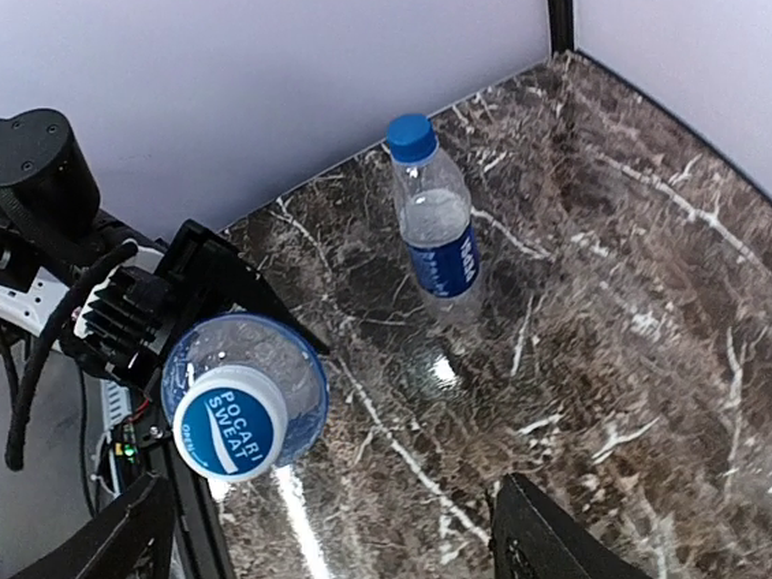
Edge to edge, the bottle at x=432, y=195 spans 0.052 m.
The breadth of the blue cap at x=410, y=139 is about 0.029 m.
In terms of distance to the camera, between the white cap at x=231, y=417 and the blue cap at x=410, y=139 the larger belongs to the blue cap.
